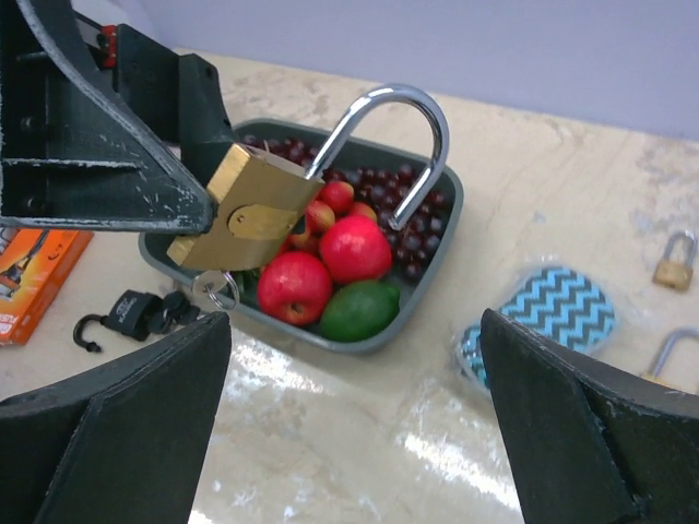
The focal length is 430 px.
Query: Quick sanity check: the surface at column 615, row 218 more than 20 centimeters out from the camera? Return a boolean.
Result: True
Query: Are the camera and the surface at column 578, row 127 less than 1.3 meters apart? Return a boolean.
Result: True
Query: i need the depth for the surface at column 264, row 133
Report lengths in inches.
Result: Maybe 23.3 inches.
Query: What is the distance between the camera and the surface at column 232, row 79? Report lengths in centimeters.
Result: 76.0 centimeters or so.
